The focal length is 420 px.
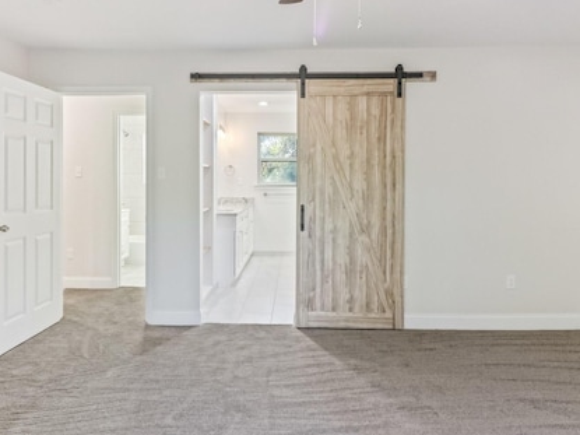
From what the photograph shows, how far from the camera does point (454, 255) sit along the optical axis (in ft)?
12.3

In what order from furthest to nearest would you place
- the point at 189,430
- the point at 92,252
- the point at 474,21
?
the point at 92,252 > the point at 474,21 > the point at 189,430

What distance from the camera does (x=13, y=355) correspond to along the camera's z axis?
3.14m

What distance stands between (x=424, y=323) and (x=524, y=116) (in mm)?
2018

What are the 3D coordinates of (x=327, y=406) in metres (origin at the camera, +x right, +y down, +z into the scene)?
(0.22, 1.07, 2.46)

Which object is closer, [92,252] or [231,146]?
[92,252]

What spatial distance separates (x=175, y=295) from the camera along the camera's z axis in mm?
3855

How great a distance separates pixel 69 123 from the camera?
16.3ft

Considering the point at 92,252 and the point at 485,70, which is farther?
the point at 92,252

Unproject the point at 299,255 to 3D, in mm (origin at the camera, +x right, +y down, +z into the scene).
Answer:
(87, 332, 3796)

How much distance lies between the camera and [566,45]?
355cm

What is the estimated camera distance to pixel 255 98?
6.16 m

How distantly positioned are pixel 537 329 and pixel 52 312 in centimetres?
429

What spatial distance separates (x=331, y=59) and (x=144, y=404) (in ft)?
9.86

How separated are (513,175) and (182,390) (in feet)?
10.4

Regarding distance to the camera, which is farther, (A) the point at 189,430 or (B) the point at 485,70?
(B) the point at 485,70

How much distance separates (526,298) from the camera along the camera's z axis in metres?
3.76

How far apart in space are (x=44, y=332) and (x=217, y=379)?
1.84 metres

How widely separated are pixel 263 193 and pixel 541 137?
4572 millimetres

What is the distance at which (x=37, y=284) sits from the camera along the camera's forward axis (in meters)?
3.56

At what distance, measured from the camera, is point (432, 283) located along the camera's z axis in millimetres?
3768

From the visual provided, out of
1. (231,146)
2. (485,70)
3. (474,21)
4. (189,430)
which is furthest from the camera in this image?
(231,146)

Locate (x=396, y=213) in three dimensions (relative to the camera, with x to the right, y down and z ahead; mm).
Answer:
(937, -44, 3704)
